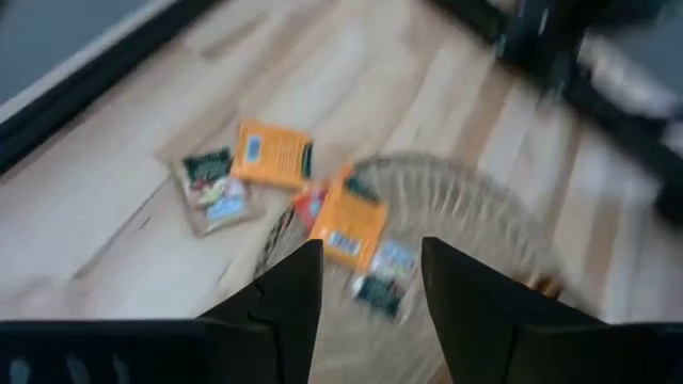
The separation between the fingertips and the round woven straw-coloured wicker basket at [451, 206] measures 30 centimeters.
